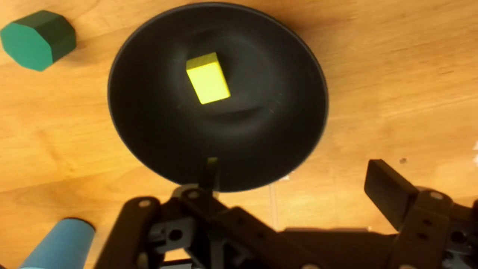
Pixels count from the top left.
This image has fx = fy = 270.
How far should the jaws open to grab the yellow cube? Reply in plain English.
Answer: Something like 2.9 centimetres.
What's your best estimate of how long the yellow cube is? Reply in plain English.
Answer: Roughly 4.2 centimetres.
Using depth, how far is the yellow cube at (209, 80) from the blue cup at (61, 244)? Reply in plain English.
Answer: 32.0 centimetres or so.
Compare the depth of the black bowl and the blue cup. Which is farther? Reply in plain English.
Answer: Looks like the blue cup.
